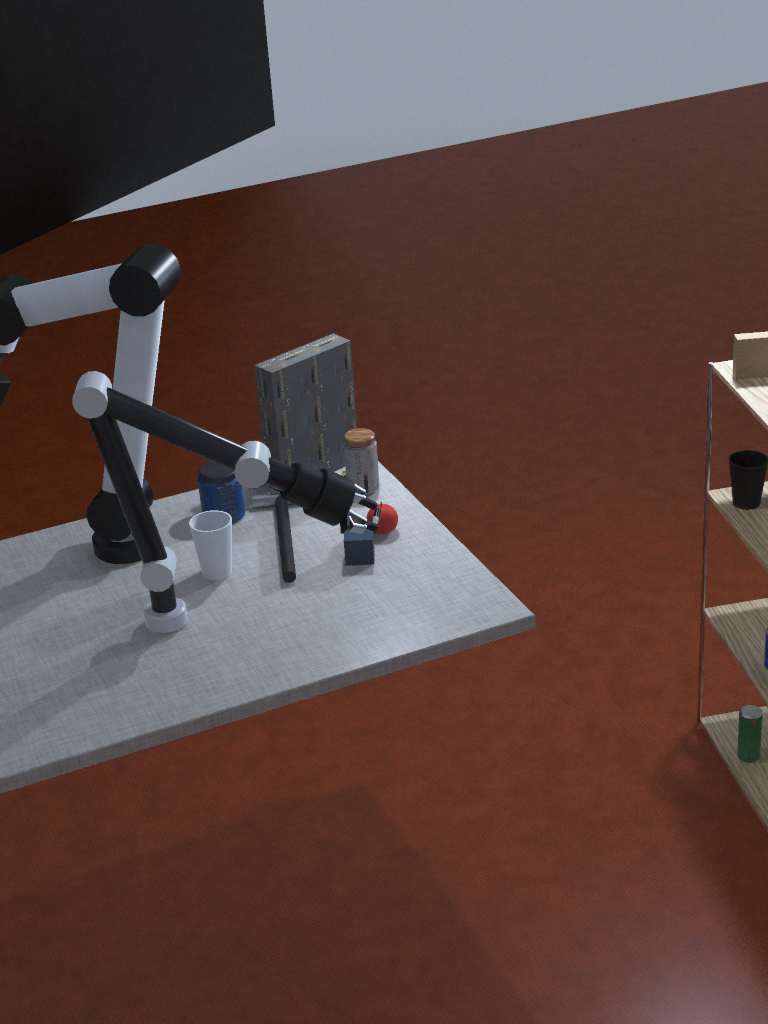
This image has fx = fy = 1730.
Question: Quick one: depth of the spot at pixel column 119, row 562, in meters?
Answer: about 3.26 metres

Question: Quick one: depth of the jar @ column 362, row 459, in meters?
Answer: about 3.39 metres

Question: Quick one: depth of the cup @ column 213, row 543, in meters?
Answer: about 3.15 metres

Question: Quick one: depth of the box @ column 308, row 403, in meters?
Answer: about 3.43 metres

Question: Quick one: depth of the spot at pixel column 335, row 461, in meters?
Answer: about 3.53 metres

